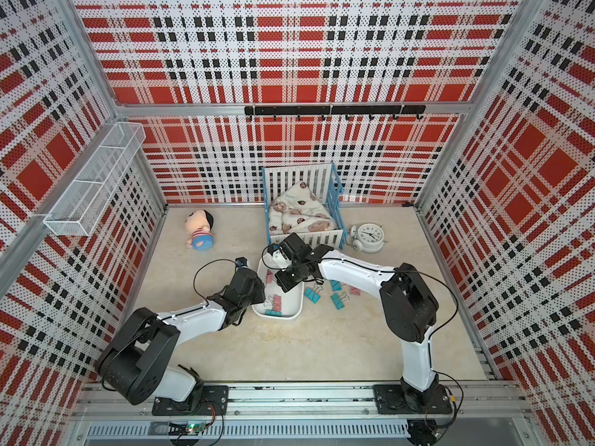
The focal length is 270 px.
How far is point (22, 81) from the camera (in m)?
0.60
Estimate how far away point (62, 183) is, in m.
0.69
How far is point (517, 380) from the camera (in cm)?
77.5
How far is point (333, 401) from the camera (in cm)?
76.4
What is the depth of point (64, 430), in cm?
71.2
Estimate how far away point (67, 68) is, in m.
0.73
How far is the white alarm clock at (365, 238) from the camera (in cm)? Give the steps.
Actual size ≈ 13.8 cm
Opposite edges: (347, 238), (383, 238)
Size in pixels = 383 - 347 = 36 px
Depth = focal length × actual size / size in pixels = 270 × 13.8 / 36 = 103.5 cm
